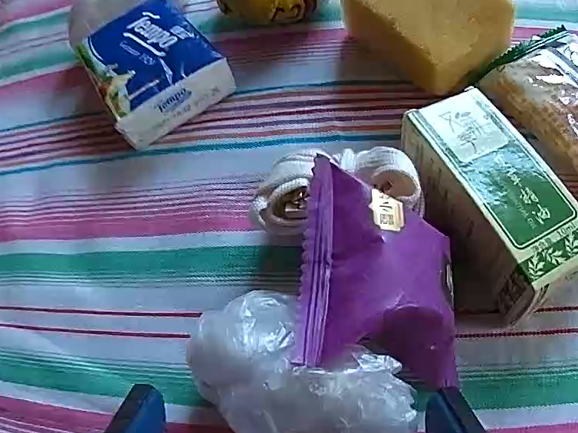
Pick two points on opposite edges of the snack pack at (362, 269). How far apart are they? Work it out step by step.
True size ~ 3.8 cm
Edges: (302, 264), (449, 278)
Size in pixels = sqrt((449 - 302)**2 + (278 - 264)**2) = 148 px
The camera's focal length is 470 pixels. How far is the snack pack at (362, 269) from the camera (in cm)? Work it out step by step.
Distance = focal length * true size / size in pixels = 470 * 3.8 / 148 = 12.1 cm
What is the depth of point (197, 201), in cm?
18.0
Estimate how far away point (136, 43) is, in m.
0.19
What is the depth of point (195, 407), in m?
0.15
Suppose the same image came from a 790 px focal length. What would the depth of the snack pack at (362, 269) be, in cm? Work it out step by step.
Distance = focal length * true size / size in pixels = 790 * 3.8 / 148 = 20.3 cm
